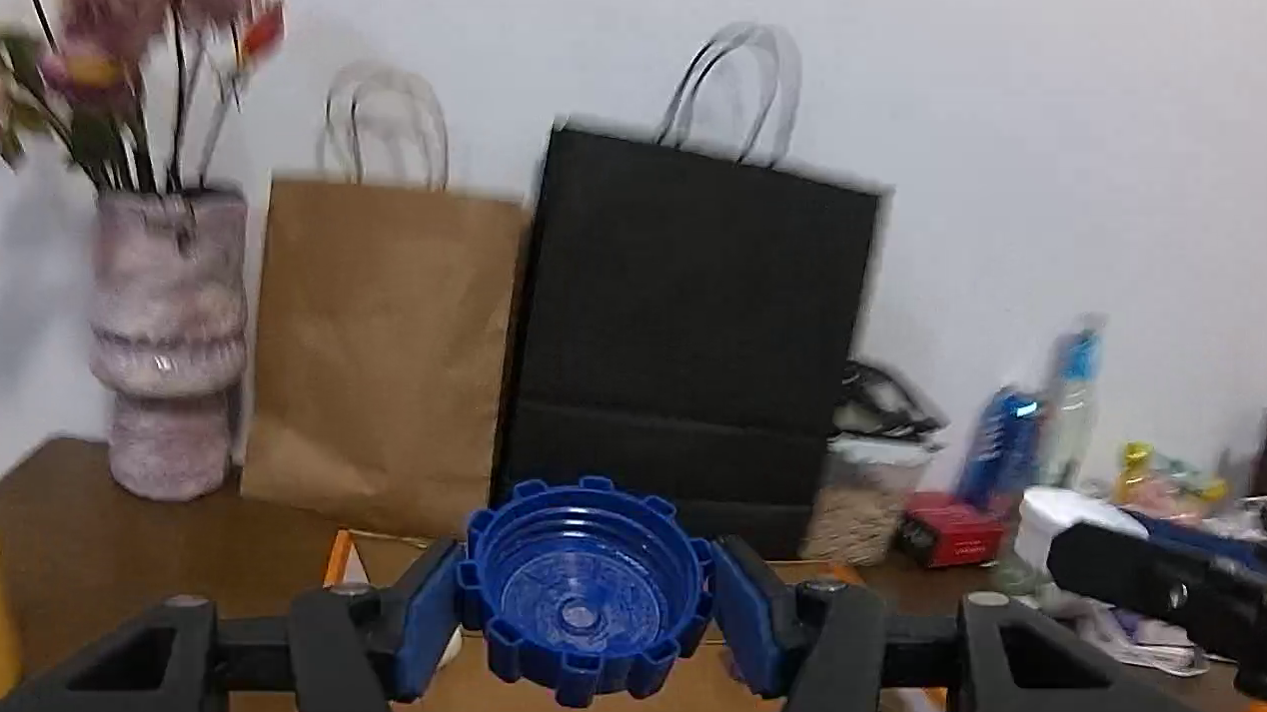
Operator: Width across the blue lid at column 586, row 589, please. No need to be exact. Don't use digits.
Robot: Five centimetres
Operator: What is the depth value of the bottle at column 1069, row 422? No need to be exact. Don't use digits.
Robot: Seventy centimetres
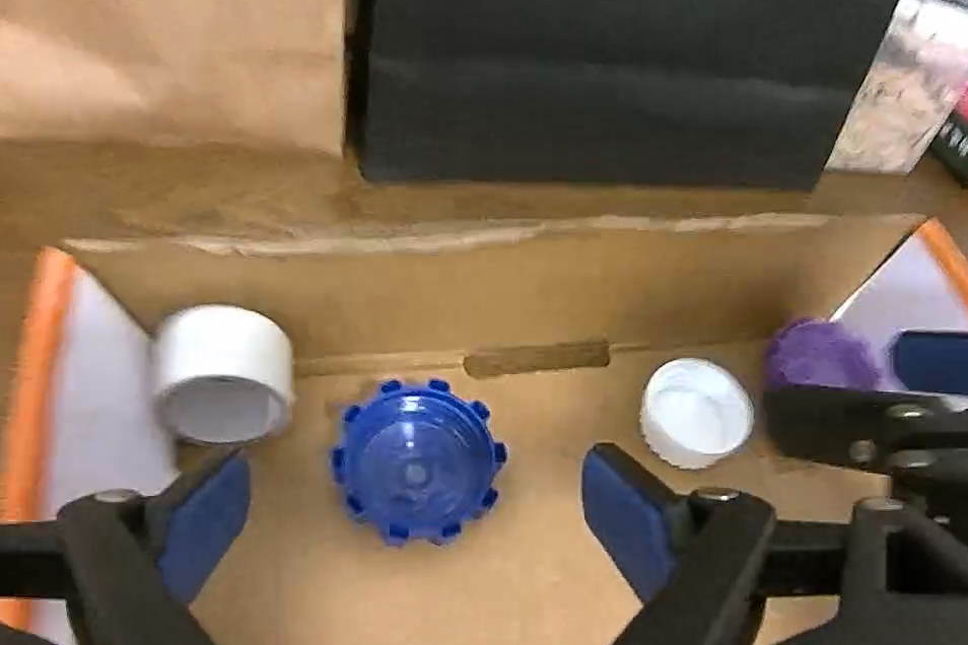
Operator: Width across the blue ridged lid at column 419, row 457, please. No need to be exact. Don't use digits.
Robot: Six centimetres
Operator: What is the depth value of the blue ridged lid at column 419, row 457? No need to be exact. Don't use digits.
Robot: Twenty-four centimetres
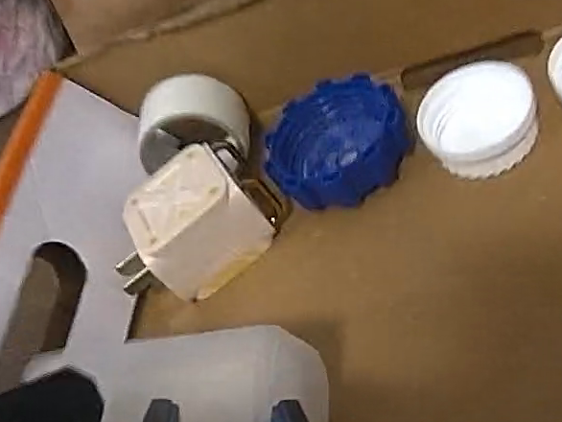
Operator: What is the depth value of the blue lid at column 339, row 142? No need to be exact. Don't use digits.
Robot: Twenty-five centimetres
